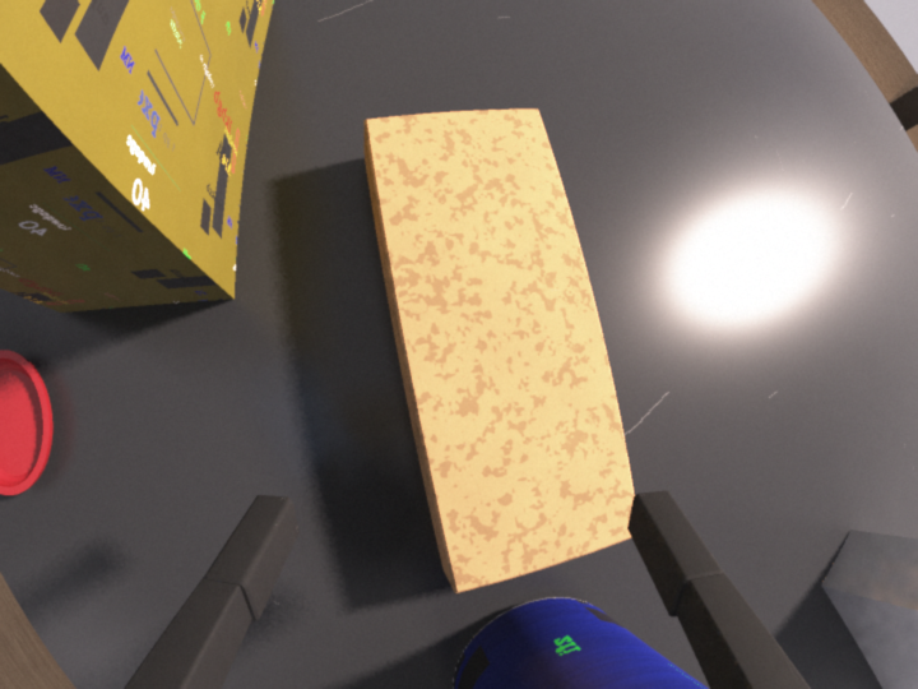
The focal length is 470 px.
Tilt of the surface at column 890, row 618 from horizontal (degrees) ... 90 deg
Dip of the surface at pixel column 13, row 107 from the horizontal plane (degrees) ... 90 deg
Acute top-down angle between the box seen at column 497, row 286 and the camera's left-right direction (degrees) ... 78 deg
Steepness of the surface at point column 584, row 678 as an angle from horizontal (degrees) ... 90 deg
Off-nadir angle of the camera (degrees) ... 13 deg
